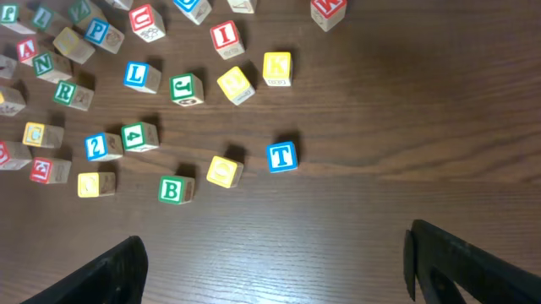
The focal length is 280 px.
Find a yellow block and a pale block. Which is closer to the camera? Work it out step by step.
Yellow block: pixel (233, 83), depth: about 31.8 cm
Pale block: pixel (15, 156), depth: about 37.2 cm
Comparison: 31.8 < 37.2
Answer: yellow block
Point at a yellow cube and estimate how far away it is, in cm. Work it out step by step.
Position in the image: (224, 173)
Edges: (220, 185), (228, 160)
Apparent size = sqrt((228 - 220)^2 + (185 - 160)^2) = 26 px
True size: about 3.0 cm
Depth = focal length * true size / apparent size = 280 * 3.0 / 26 = 32.3 cm
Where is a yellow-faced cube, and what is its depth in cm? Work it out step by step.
Position in the image: (276, 62)
Edges: (263, 69), (292, 69)
Apparent size = 292 - 263 = 29 px
True size: about 3.3 cm
Depth = focal length * true size / apparent size = 280 * 3.3 / 29 = 31.9 cm
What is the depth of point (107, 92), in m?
0.381
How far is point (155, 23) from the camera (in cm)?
34.9
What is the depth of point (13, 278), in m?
0.386
